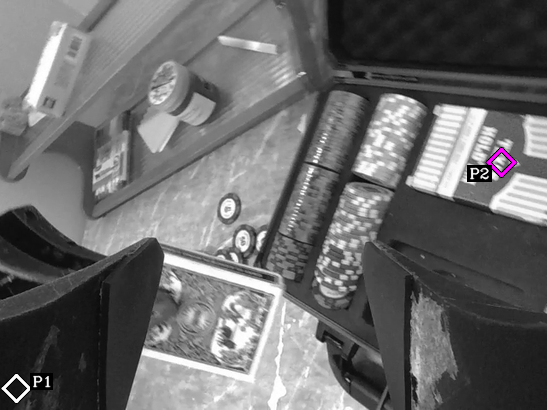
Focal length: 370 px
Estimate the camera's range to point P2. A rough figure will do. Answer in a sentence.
In this image, the depth of point P2 is roughly 24 centimetres.
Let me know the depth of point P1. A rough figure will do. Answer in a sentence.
In this image, the depth of point P1 is roughly 7 centimetres.
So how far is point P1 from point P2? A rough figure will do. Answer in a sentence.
The Euclidean distance from point P1 to point P2 measures 27 centimetres.
